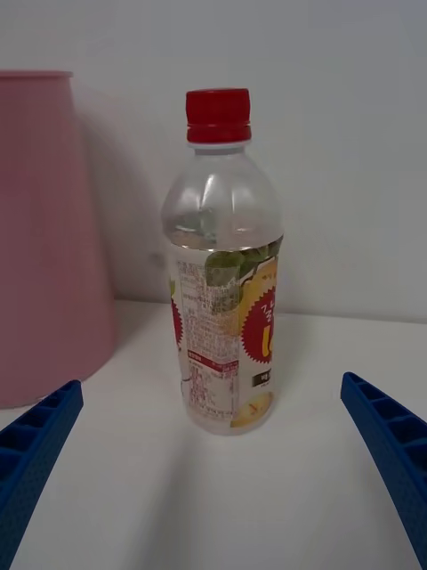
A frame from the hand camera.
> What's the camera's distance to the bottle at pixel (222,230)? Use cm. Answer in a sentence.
The bottle at pixel (222,230) has a depth from the camera of 17.0 cm.
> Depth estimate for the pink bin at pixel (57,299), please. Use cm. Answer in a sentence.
In this image, the depth of the pink bin at pixel (57,299) is roughly 25.0 cm.
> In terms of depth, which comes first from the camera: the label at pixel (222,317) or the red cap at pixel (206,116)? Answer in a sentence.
Between the label at pixel (222,317) and the red cap at pixel (206,116), the one more in the foreground is the red cap.
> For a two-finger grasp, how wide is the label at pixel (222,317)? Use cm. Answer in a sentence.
From the image, the width of the label at pixel (222,317) is estimated at 6.0 cm.
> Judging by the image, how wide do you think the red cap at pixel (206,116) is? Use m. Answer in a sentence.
The real width of the red cap at pixel (206,116) is roughly 0.029 m.
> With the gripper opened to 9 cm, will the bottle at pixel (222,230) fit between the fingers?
Yes.
